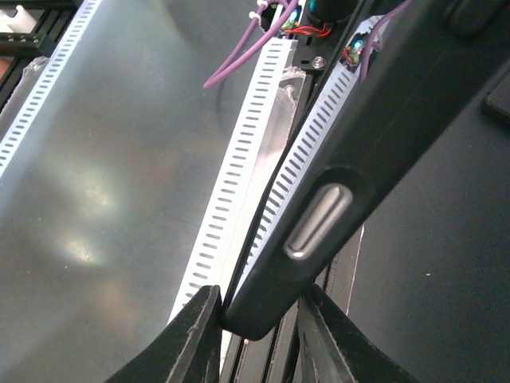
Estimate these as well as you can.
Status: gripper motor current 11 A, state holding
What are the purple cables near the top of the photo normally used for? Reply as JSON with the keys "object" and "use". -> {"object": "purple cables", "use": "carrying electrical power or signals between devices"}
What distance lies between the point near (374, 136) and the tips of the gripper? -> 0.064 m.
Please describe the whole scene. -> A black gripper at the bottom of the view is holding a long black bar with a shiny, rounded metallic inset on its side. Behind it are white strips with rows of slots, next to a smooth grey surface that reflects some lights. Purple cables and some small electronic parts are visible near the top.
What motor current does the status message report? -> 11 A
I need the approach-axis distance from the fingertips to the slotted white duct near (232, 183). -> 0.263 m.
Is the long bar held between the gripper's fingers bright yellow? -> No, it's black.
I need to center on the oval side button near (319, 224). Shift left or right? -> Right.
